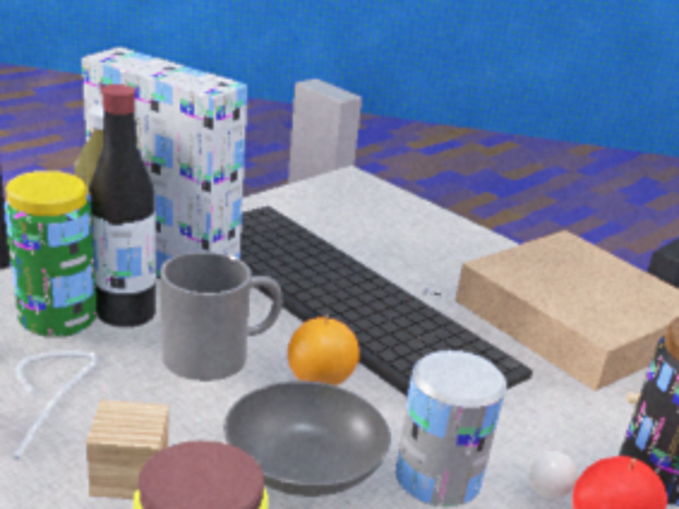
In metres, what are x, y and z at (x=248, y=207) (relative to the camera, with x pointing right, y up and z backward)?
(-0.117, 0.058, -1.212)

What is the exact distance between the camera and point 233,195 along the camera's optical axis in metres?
0.980

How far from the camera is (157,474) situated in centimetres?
55.4

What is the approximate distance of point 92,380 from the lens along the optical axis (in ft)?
2.776

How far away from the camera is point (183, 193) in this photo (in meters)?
0.960

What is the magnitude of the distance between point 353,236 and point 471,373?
1.539 ft

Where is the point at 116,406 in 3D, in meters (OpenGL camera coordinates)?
(-0.177, -0.121, -0.727)

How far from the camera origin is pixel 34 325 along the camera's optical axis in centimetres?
89.0

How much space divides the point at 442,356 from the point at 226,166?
1.097 ft

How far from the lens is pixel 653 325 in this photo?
3.101 ft

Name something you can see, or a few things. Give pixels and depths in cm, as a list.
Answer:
- ball (553, 474): 74.1 cm
- keyboard (358, 301): 99.2 cm

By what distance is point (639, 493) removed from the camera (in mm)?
687

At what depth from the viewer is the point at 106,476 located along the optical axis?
0.701 metres
